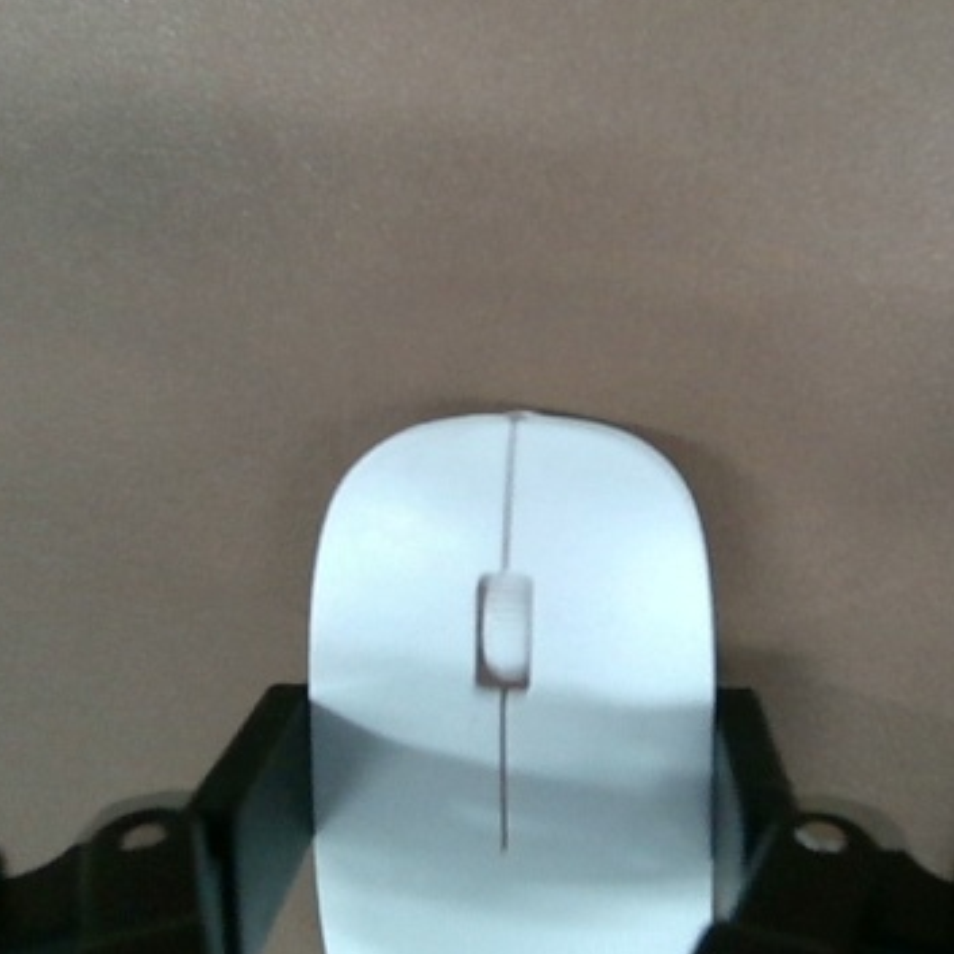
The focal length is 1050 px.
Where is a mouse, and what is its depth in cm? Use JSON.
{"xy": [509, 598], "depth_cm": 14.1}
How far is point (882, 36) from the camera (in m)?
0.140
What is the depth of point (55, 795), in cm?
17.4
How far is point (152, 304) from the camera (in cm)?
15.7
